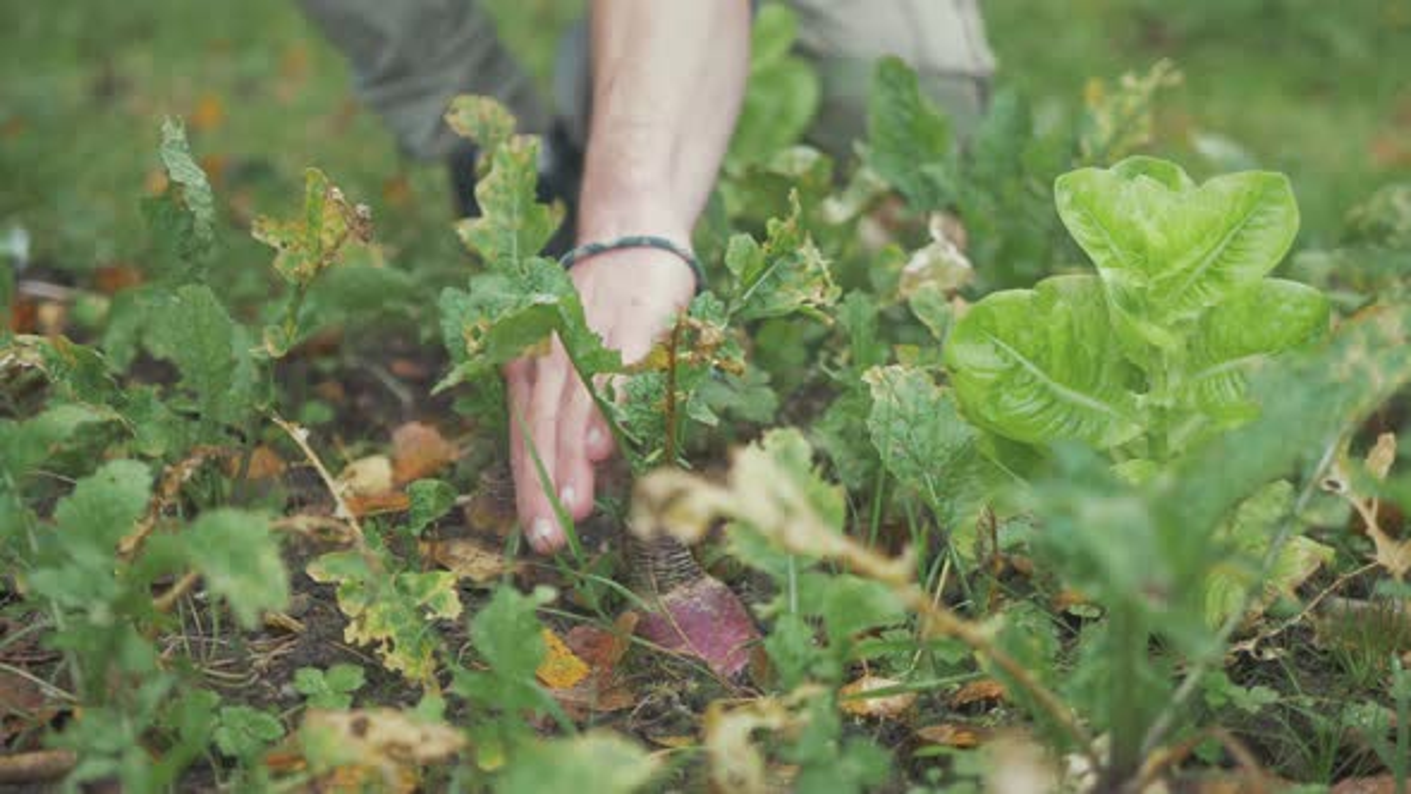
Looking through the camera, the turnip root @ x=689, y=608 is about 0.984 m away.
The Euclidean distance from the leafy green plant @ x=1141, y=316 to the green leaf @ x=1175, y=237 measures 0.039 m.
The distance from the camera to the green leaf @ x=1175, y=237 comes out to 0.973 m.
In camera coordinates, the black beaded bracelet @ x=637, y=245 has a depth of 1.099 m.
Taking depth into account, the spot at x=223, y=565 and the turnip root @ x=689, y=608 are 0.245 m apart.
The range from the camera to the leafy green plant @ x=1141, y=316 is 0.983 m.
